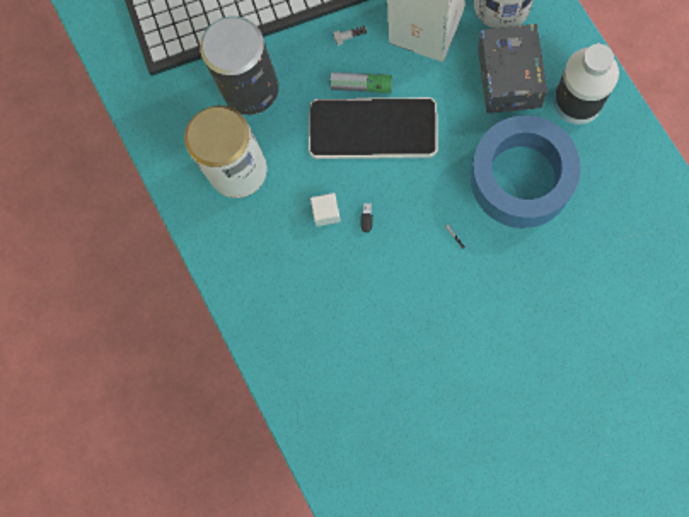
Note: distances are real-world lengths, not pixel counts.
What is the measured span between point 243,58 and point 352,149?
0.166 m

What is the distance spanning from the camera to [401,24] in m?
0.994

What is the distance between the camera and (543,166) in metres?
1.012

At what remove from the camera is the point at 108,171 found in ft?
5.771

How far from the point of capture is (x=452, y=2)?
0.935 m

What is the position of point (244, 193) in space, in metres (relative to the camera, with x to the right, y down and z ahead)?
(-0.111, -0.072, 1.013)

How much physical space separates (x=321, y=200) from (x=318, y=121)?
100 mm

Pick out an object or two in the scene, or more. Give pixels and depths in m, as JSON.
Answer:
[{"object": "can", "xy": [225, 151], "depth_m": 0.912}]

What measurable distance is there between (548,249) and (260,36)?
1.267 feet

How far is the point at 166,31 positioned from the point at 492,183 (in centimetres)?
42.0

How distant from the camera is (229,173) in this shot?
3.074 feet

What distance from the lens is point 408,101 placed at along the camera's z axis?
103.0 centimetres

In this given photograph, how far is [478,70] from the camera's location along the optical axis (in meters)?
1.041

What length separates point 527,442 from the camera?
0.951m

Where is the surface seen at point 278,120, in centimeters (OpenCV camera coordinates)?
(-7.5, -15.9, 104.5)
